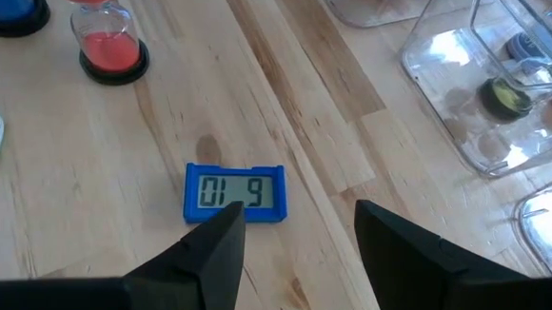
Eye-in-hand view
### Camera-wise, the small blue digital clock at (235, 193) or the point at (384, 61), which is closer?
the small blue digital clock at (235, 193)

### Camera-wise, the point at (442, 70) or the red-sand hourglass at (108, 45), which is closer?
the red-sand hourglass at (108, 45)

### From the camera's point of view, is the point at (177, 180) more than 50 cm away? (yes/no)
no

